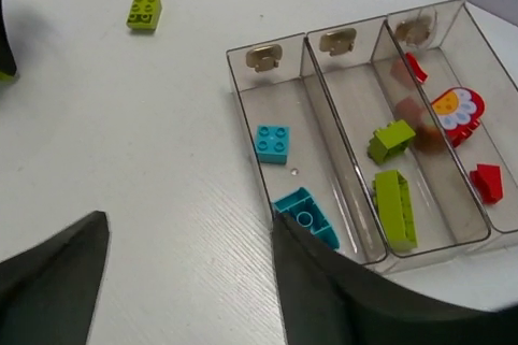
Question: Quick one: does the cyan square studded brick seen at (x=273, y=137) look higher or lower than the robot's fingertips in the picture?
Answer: higher

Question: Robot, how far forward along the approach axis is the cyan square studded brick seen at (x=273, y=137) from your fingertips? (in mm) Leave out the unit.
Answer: 209

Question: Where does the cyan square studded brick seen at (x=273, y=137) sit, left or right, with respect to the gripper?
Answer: right

